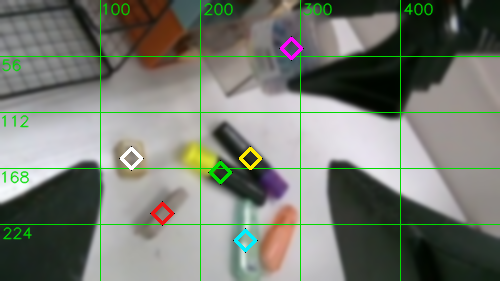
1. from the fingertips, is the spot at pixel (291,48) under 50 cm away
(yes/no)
yes
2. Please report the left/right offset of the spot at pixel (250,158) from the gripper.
right 3.0 cm
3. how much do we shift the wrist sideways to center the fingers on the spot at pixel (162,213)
left 5.3 cm
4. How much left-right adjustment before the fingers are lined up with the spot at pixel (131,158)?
left 8.3 cm
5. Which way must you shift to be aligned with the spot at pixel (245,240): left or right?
right
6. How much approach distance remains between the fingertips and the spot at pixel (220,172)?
17.7 cm
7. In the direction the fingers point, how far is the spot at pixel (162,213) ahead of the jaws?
11.5 cm
